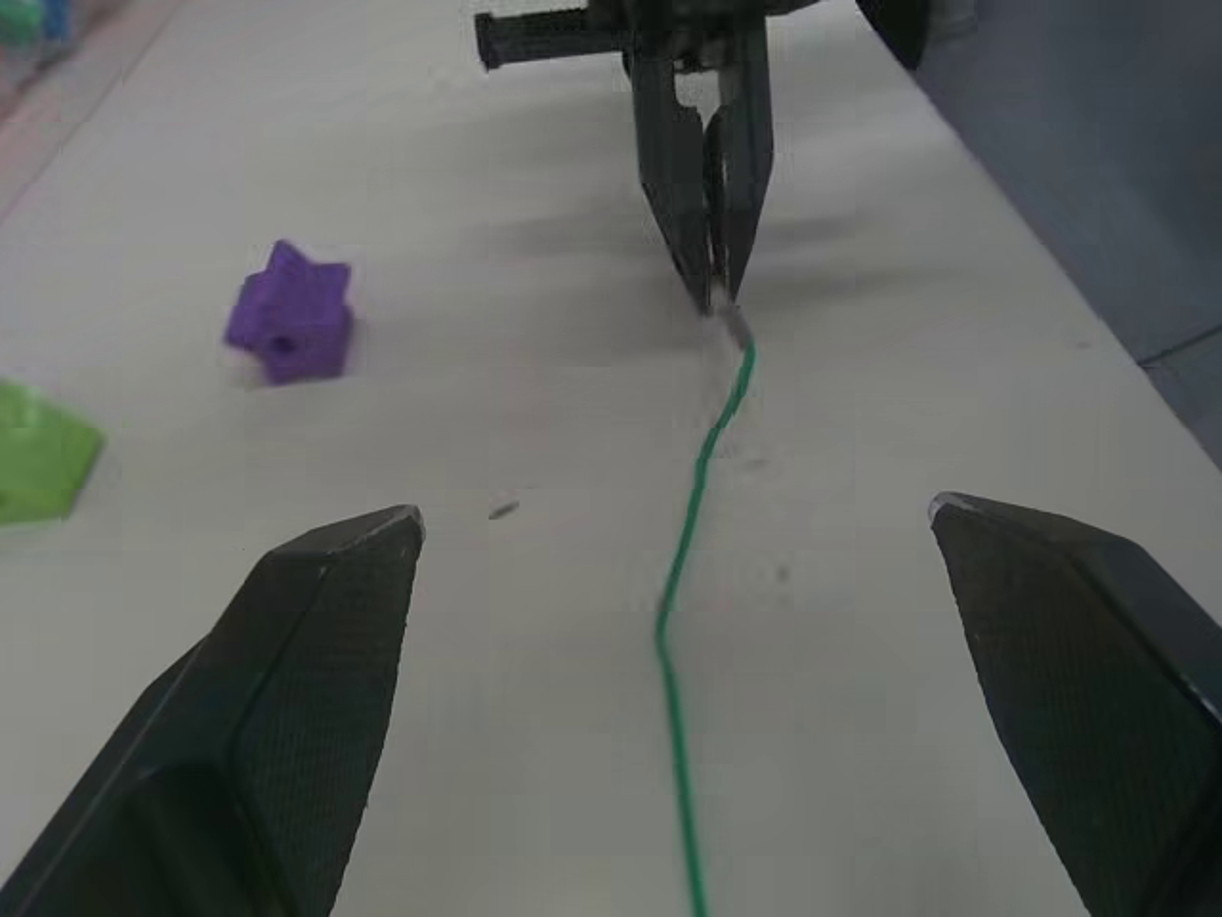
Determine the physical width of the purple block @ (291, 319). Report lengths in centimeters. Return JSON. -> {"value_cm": 3.4}
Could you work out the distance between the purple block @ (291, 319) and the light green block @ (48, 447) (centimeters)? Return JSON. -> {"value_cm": 8.1}
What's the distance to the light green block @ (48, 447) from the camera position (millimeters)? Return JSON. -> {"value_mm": 219}
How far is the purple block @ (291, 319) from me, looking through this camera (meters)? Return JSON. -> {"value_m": 0.218}
